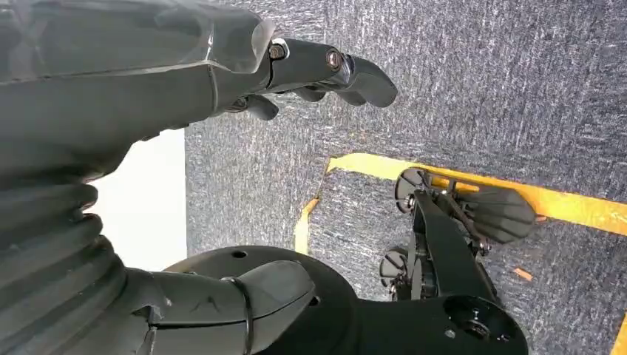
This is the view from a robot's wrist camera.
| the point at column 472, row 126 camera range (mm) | 507 |
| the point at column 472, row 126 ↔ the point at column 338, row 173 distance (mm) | 280 |
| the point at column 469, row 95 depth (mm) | 502 |
